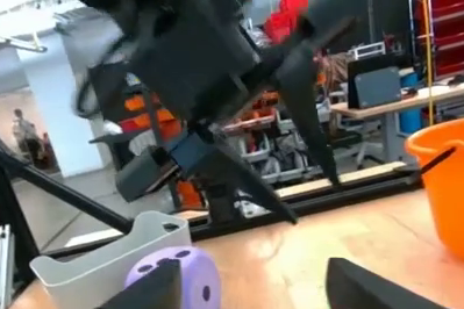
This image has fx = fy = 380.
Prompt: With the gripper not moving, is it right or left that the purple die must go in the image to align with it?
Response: right

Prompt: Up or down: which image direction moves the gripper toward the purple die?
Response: down

